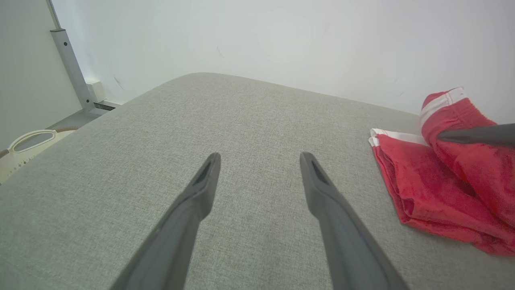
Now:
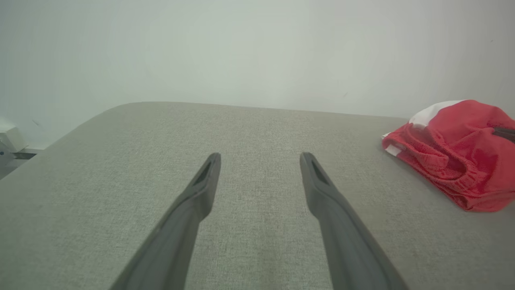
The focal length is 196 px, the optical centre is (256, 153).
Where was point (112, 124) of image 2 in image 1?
[192, 85]
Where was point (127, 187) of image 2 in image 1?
[212, 130]
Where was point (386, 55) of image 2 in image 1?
[456, 59]
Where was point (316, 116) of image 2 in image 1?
[372, 106]
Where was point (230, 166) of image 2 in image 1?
[294, 130]
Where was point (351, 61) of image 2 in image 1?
[418, 59]
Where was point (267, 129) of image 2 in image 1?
[326, 109]
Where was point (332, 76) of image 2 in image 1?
[394, 72]
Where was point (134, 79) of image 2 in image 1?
[205, 53]
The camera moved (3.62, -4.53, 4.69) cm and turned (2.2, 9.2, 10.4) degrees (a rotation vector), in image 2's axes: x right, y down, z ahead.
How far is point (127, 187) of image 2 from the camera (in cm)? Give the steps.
In image 1: (212, 130)
Lens distortion: small
Without the rotation = (212, 130) rotated by (-2.2, -9.2, -10.4) degrees = (175, 148)
Disparity in x = 175 - 127 = 48 px
Pixels from centre = 175 - 256 = -81 px
Depth = (focal length * move right - pixels from centre * move ahead) / disparity = (196 * 3.62 - (-81) * 4.69) / 48 = (709.52 - (-379.89)) / 48 = 1089.41 / 48 = 22.7 cm
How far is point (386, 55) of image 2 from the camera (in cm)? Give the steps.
In image 1: (456, 59)
Lens distortion: too large to triangulate
Estimated depth ~ 53.8 cm
